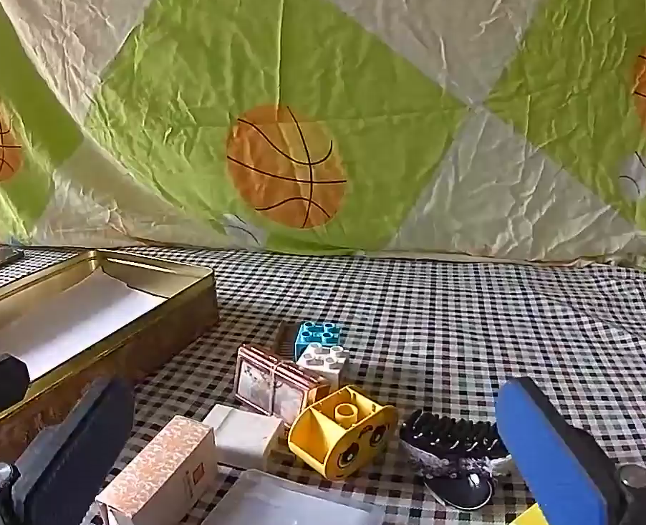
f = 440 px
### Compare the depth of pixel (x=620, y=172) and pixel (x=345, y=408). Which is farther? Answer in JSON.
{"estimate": "pixel (x=620, y=172)"}

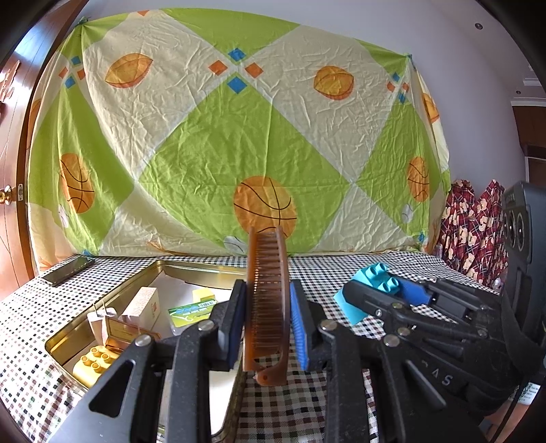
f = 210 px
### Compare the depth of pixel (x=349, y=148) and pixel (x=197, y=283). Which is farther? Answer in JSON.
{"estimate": "pixel (x=349, y=148)"}

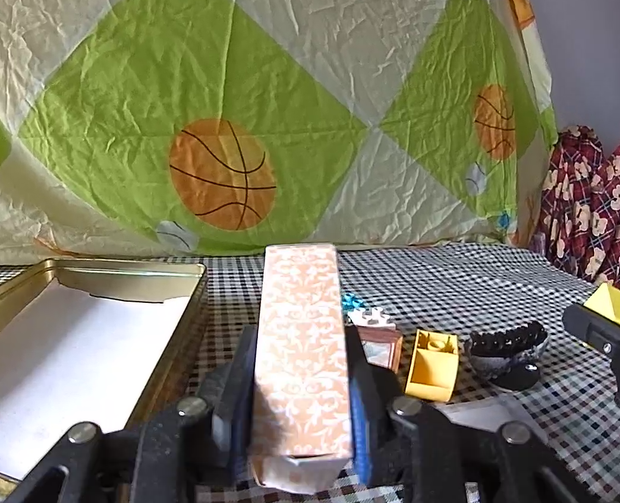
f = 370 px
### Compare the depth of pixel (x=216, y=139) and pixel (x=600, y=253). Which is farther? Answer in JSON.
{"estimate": "pixel (x=600, y=253)"}

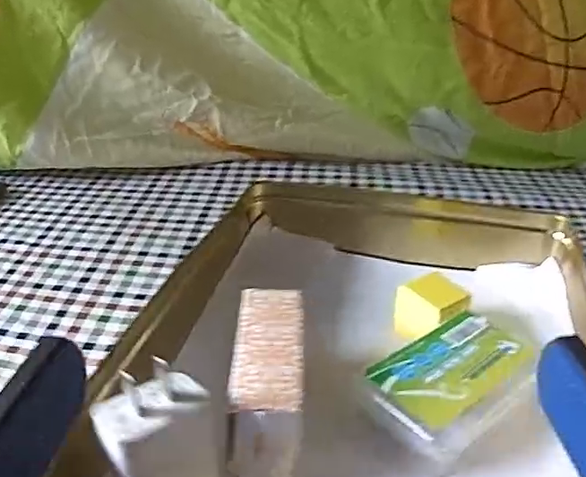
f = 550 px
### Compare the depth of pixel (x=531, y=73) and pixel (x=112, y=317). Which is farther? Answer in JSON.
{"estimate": "pixel (x=531, y=73)"}

